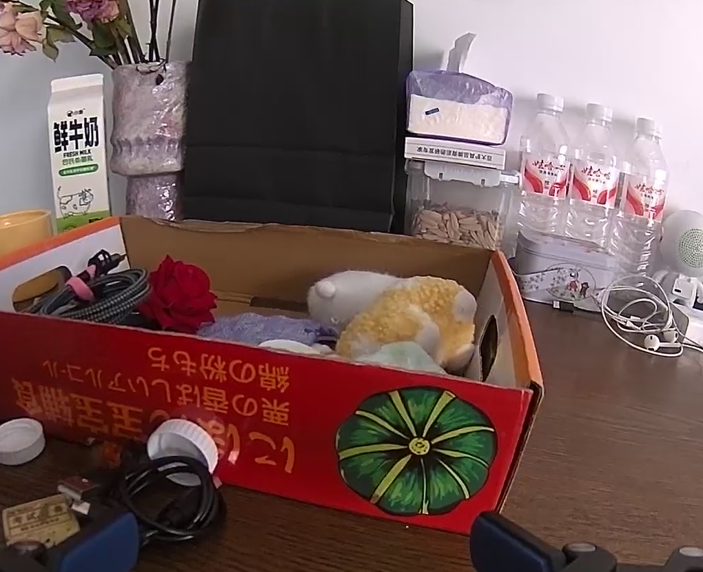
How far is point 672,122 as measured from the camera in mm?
536

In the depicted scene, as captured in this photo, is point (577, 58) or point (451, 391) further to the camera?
point (577, 58)

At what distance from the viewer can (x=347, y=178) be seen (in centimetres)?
54.9

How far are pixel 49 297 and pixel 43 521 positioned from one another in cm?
18.9

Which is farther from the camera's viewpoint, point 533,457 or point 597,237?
point 597,237

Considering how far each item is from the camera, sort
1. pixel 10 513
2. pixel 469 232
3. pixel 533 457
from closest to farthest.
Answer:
pixel 10 513
pixel 533 457
pixel 469 232

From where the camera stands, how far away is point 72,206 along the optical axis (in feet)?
1.882

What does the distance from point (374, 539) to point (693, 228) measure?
1.787 feet

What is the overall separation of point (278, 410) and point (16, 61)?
916 mm

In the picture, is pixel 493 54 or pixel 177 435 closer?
pixel 177 435

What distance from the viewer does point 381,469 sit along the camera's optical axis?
18.3cm

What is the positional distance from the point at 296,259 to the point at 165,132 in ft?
1.014

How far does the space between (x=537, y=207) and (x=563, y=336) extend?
7.85 inches

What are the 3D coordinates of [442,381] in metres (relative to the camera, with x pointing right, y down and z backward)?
(0.030, 0.031, -0.166)

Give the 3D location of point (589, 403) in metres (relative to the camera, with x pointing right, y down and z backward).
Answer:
(0.159, 0.070, -0.307)

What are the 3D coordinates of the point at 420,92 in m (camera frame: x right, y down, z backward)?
(0.069, -0.195, -0.483)

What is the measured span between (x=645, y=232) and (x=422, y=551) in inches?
20.31

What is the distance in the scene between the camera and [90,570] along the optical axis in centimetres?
8.3

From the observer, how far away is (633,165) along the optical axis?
0.534 m

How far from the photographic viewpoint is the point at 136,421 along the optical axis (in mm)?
201

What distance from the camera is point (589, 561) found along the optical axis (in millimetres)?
75

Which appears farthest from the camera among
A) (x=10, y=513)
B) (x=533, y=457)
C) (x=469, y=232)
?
(x=469, y=232)

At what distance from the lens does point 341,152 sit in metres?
0.543
